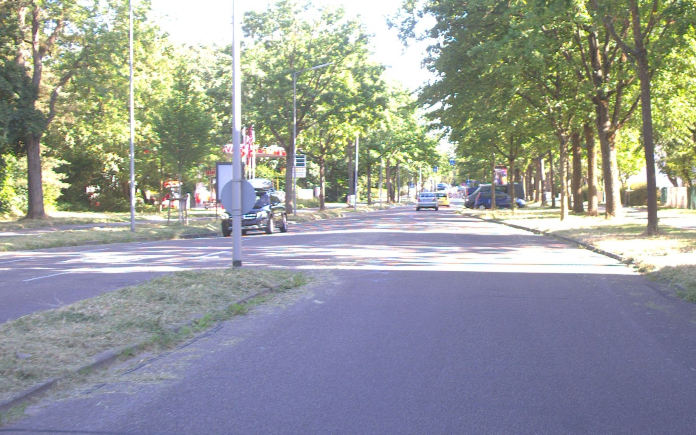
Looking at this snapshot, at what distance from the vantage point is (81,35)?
204ft

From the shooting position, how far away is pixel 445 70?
62.4 meters

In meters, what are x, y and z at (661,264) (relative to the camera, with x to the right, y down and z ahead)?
(5.84, 0.87, 25.02)

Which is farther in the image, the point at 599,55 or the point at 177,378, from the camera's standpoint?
the point at 599,55

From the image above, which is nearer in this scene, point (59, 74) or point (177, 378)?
point (177, 378)

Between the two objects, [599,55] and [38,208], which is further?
[38,208]

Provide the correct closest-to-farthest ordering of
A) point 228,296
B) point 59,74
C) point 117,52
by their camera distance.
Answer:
point 228,296 → point 117,52 → point 59,74

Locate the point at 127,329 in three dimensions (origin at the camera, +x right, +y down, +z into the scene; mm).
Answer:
(-2168, 1092, 13257)

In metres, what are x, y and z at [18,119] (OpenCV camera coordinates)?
(-13.17, -3.87, 53.89)

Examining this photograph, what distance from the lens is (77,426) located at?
28.4ft

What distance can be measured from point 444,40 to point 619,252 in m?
22.8

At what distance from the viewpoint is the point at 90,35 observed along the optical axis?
6241 centimetres

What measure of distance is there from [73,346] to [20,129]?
145 ft

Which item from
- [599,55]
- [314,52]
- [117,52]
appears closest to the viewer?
[599,55]

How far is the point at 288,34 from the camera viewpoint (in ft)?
255

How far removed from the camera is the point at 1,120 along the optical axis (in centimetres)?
5257

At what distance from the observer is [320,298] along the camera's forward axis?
18.1m

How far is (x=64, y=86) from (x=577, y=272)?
39.9 metres

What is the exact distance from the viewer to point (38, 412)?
9207mm

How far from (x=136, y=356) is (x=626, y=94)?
135ft

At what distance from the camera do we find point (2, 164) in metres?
55.9

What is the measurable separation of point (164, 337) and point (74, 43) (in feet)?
165

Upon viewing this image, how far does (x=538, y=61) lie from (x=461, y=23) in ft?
12.6
